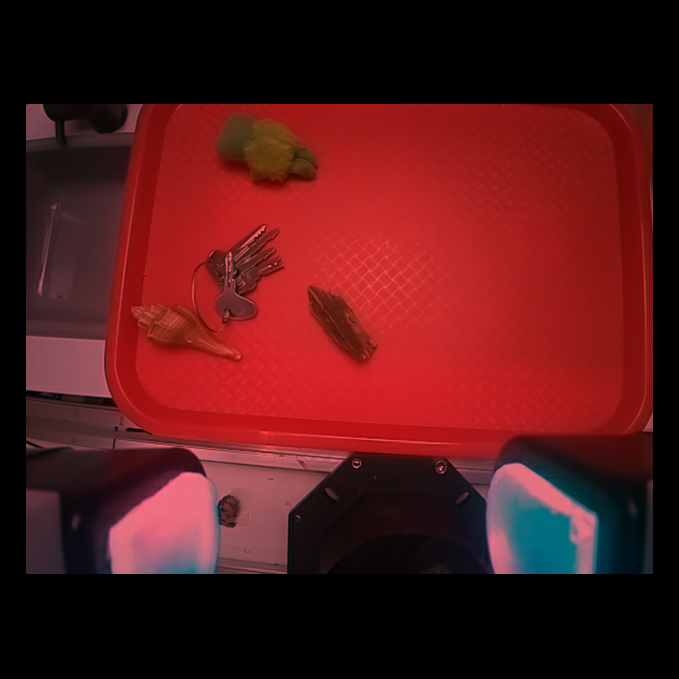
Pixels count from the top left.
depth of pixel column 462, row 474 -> The camera is 0.275 m from pixel column 462, row 474.
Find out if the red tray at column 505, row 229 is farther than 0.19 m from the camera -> Yes.
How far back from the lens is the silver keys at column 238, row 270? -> Close to 0.292 m.
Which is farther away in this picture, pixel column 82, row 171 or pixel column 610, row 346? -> The more distant is pixel column 82, row 171.
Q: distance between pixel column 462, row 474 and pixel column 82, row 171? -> It comes to 0.417 m.
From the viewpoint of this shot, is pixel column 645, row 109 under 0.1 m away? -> No.
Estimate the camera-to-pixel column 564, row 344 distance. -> Roughly 0.282 m.
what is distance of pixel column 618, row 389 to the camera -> Somewhere near 0.277 m.
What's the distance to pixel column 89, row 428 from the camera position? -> The camera is 0.301 m from pixel column 89, row 428.
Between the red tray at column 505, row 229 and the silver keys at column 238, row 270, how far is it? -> Close to 0.213 m.
